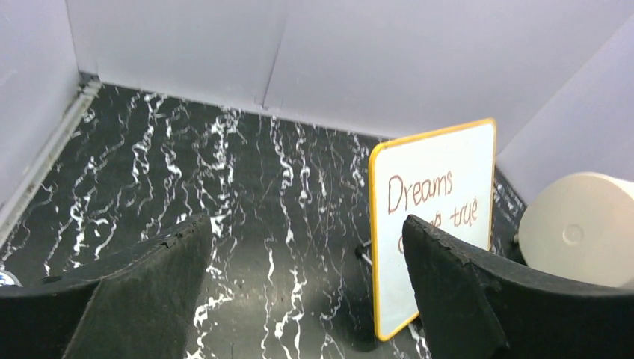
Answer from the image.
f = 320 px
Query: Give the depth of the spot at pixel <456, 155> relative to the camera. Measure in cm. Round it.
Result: 51cm
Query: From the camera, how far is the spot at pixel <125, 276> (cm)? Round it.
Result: 8cm
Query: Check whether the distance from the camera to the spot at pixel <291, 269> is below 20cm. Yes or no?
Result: No
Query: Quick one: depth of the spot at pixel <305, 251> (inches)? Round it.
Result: 22in
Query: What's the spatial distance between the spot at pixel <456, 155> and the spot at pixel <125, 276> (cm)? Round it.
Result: 51cm
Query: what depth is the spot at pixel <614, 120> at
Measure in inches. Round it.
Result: 30in
